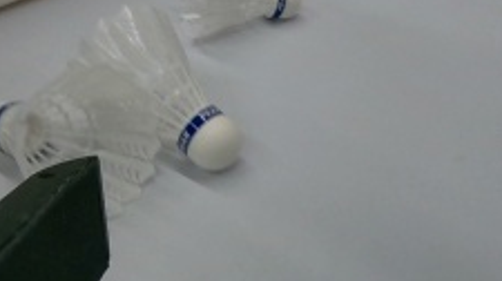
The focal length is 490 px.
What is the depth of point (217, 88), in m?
0.28
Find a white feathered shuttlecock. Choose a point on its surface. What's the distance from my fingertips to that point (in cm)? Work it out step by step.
Where the fingertips would meet: pixel (309, 175), depth ≈ 11.2 cm
White feathered shuttlecock: pixel (85, 117), depth ≈ 21.8 cm
Ahead = object depth - fingertip depth = 21.8 - 11.2 = 10.6 cm
Right of the fingertips ≈ -9.2 cm
Down from the fingertips ≈ -2.0 cm
Total distance = sqrt(ahead^2 + right^2 + down^2) = sqrt(10.6^2 + (-9.2)^2 + (-2.0)^2) = 14.2 cm
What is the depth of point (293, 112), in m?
0.26
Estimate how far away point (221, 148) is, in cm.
21.2
